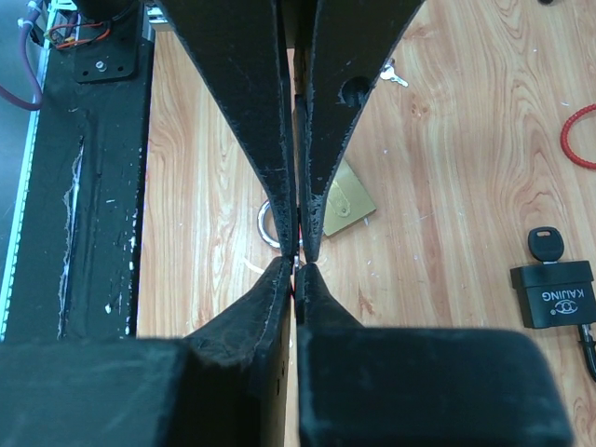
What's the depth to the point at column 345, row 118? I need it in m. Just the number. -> 0.101
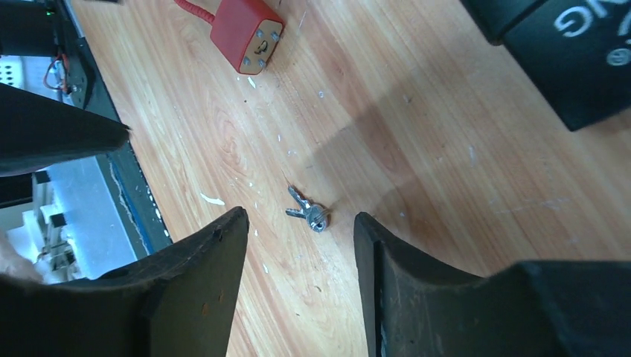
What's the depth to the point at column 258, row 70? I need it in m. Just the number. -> 0.176
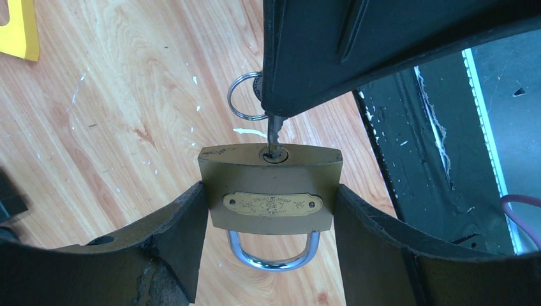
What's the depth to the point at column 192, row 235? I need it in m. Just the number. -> 0.107
